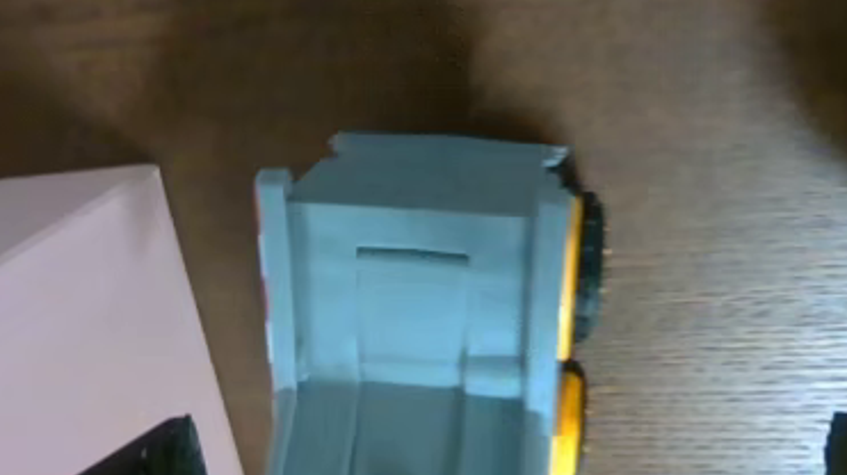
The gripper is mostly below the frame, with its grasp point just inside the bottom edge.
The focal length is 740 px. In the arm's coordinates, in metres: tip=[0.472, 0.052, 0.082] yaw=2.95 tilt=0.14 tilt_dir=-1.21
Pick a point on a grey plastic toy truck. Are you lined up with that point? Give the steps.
Grey plastic toy truck: pixel (434, 236)
Where the gripper would land: (506, 361)
Offset right in the picture ≈ -0.011 m
Offset up in the picture ≈ 0.020 m
Picture right, in the arm's axes = (cos(yaw), sin(yaw)) = (cos(2.95), sin(2.95)) = (-0.982, 0.190)
Picture up, in the arm's axes = (-sin(yaw), cos(yaw)) = (-0.190, -0.982)
Move = offset right * picture right + offset up * picture up = -0.011 * (-0.982, 0.190) + 0.020 * (-0.190, -0.982) = (0.007, -0.022) m
Goal = tip + move = (0.472, 0.052) + (0.007, -0.022) = (0.479, 0.030) m
Length of the move = sqrt(0.007^2 + (-0.022)^2) = 0.023 m
Lined up (within 0.02 m)? 0.023 >= 0.02, so no
